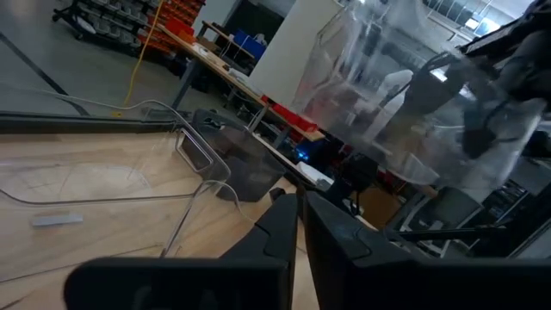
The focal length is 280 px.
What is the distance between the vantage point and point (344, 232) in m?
0.071

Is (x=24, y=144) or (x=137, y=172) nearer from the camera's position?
(x=24, y=144)

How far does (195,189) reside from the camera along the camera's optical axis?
46.4 cm

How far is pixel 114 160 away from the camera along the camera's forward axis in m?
0.401

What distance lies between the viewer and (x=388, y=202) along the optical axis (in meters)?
2.696

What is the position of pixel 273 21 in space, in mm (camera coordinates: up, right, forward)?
(2254, -72, 4575)

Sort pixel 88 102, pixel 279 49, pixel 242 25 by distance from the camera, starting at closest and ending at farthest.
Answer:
pixel 279 49
pixel 88 102
pixel 242 25

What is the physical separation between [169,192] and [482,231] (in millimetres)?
764

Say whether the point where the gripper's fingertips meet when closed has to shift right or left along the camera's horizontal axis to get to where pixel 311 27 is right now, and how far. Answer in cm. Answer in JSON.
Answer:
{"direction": "right", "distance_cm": 6.5}

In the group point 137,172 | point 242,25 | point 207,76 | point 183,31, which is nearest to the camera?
point 137,172

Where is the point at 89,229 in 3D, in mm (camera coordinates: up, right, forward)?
(-74, -193, 283)

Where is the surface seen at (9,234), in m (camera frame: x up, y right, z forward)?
(-0.065, -0.228, 0.235)

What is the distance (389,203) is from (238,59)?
325.3 centimetres

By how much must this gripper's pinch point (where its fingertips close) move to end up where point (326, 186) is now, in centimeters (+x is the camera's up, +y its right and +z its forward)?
(-7.3, 14.8, 78.8)

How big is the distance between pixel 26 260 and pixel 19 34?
3.365 m

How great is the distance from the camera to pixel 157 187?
1.336 ft

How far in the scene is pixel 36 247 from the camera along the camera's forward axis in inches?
9.40

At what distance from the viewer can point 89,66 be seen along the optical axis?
9.314ft

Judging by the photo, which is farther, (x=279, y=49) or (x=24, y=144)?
(x=279, y=49)

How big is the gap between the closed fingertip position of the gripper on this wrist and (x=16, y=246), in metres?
0.264

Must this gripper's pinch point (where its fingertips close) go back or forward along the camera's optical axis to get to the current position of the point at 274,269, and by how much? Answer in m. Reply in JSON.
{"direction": "back", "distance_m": 0.075}

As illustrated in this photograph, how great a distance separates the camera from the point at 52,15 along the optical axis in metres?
3.323

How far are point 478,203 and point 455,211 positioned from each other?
0.223 metres

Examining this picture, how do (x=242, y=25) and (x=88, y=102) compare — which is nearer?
(x=88, y=102)

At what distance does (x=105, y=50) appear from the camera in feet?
11.580

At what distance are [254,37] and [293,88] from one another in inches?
170.36

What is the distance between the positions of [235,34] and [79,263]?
4.837 metres
